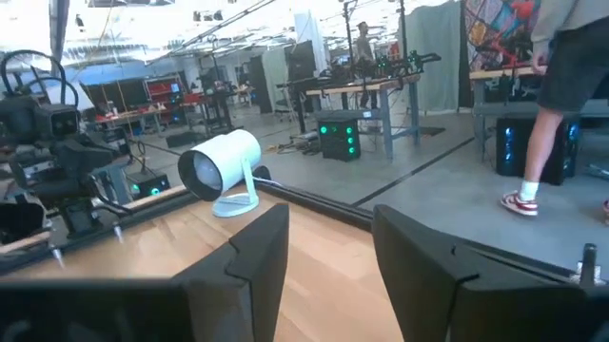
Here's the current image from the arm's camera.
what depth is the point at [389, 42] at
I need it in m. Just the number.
3.85

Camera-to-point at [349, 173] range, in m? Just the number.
3.42

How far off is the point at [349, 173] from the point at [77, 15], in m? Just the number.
4.43

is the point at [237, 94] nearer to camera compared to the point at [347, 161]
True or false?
false

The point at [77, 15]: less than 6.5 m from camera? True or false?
true

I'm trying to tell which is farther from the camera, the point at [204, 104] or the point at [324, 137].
point at [204, 104]

